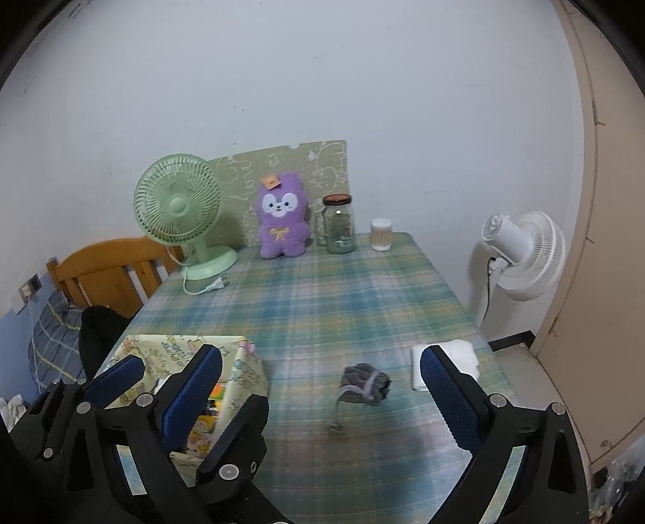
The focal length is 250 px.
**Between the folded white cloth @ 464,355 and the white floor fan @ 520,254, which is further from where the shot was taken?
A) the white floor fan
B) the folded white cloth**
A

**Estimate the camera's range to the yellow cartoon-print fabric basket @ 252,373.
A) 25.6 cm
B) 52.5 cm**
A

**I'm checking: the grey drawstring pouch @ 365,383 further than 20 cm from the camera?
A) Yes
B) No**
A

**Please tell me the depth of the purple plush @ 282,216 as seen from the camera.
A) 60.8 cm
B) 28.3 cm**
A

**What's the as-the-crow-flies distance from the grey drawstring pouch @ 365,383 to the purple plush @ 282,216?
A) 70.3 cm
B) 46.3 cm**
B

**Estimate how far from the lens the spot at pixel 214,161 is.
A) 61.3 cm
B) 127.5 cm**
A

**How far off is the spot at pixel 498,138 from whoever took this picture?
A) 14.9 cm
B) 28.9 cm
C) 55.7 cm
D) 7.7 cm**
C

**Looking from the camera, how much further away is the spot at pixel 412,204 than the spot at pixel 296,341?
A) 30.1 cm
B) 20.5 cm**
A

